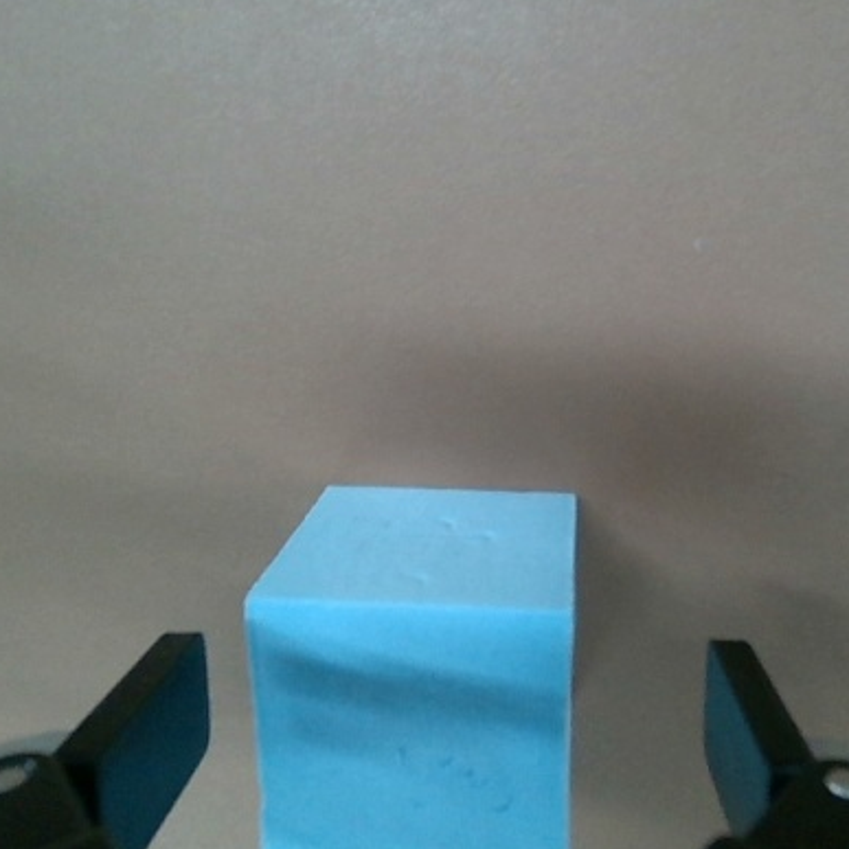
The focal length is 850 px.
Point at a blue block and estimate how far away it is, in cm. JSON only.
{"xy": [411, 619], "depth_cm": 14.7}
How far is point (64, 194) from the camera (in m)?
0.199
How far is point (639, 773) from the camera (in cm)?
21.8
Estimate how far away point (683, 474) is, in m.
0.203
